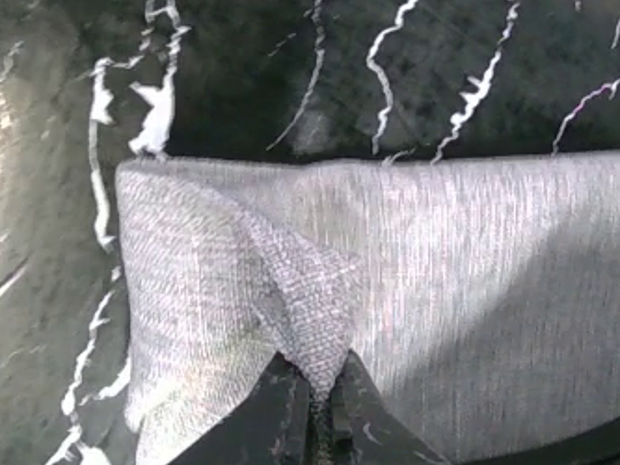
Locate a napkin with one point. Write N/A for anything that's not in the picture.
(557, 285)
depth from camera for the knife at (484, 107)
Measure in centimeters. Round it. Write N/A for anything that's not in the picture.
N/A
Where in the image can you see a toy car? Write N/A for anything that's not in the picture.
N/A
